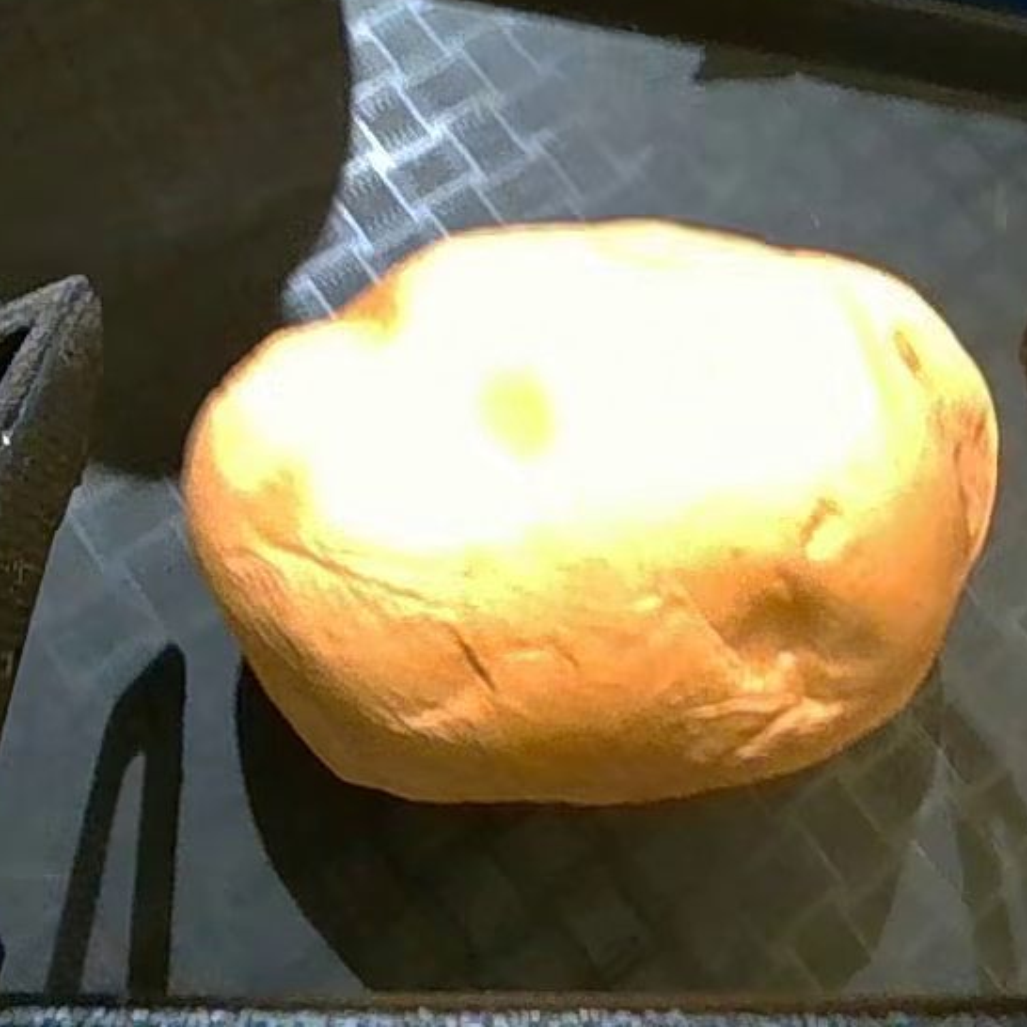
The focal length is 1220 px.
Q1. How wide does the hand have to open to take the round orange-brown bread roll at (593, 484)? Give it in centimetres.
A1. 8.0 cm

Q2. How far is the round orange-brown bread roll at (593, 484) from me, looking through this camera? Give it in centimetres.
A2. 11.2 cm

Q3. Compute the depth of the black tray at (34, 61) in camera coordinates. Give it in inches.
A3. 7.2 in

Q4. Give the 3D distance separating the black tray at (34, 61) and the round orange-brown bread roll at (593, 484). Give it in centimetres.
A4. 12.0 cm

